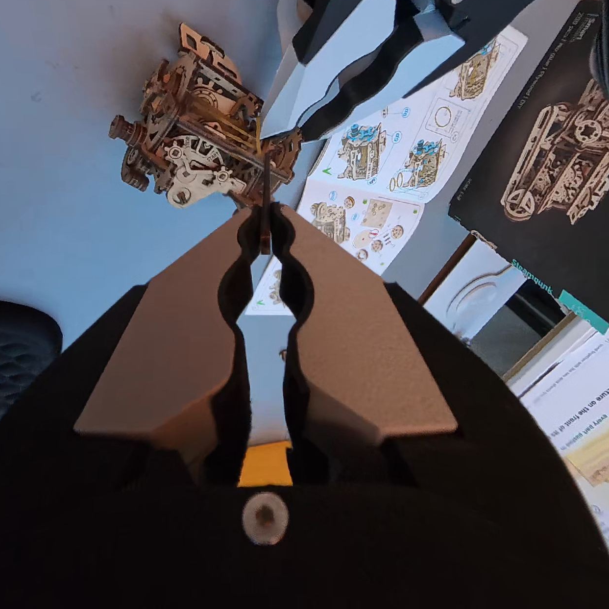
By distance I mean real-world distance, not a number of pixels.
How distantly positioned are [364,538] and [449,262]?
1.533 feet

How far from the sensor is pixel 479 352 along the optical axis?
2.951 metres

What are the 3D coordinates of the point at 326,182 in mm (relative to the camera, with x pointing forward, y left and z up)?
(316, -17, 103)

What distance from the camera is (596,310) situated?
30.8 centimetres

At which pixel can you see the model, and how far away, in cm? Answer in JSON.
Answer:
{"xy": [193, 140], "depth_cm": 18.2}

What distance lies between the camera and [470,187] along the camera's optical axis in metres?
0.381

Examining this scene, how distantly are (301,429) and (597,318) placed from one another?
30.9 cm

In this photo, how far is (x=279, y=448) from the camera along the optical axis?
1.999 ft

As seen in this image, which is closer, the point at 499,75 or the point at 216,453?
the point at 499,75

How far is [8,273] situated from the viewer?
0.253 metres

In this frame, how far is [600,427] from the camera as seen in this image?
1.320 ft

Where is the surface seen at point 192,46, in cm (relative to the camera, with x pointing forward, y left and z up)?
(17.4, 5.6, 12.9)

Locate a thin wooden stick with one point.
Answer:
(265, 197)

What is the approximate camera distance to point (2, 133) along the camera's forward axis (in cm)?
19.3

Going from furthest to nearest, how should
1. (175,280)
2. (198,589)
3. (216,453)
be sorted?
(216,453), (175,280), (198,589)

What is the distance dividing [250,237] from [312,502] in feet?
0.259

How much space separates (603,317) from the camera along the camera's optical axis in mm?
304

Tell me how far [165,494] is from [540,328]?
85.90 inches

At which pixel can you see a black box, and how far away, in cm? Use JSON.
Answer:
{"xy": [596, 159], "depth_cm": 29.7}

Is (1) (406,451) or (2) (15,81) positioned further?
(2) (15,81)
